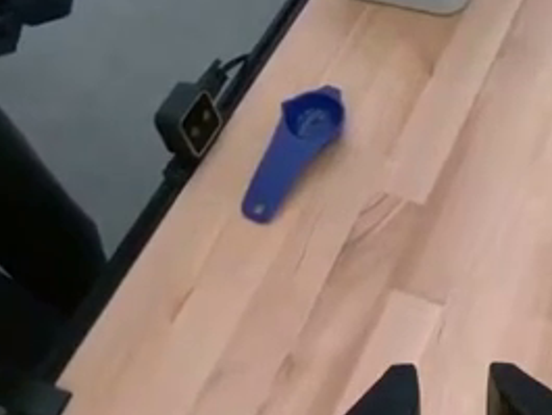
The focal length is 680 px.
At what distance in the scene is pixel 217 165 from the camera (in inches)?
23.86

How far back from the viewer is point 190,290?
54.3 centimetres

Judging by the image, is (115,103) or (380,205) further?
(115,103)

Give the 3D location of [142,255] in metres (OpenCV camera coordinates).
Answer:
(-0.104, 0.040, 0.570)

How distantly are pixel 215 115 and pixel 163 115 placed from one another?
0.172 ft

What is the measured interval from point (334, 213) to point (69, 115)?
1.441 meters

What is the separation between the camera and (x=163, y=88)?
6.086 ft

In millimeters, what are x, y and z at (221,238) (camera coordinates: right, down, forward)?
(-41, 26, 563)

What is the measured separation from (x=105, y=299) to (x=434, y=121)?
1.017 ft

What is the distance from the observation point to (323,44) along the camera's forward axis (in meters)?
0.662

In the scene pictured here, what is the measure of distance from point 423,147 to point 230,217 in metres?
0.174

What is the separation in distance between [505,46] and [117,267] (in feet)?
1.299

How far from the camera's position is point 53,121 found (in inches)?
73.26

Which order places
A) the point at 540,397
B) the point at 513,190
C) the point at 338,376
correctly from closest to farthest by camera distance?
the point at 540,397
the point at 338,376
the point at 513,190

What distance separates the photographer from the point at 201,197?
1.940 ft

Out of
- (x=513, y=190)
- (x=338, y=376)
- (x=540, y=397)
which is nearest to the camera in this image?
(x=540, y=397)

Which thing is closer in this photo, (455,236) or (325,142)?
(455,236)

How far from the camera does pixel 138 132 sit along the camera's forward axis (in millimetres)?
1786

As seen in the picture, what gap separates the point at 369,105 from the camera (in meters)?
0.612

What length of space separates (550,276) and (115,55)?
1.658 m

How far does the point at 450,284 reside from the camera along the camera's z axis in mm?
499

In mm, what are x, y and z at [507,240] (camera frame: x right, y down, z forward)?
(182, 25, 510)

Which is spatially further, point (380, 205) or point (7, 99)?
point (7, 99)
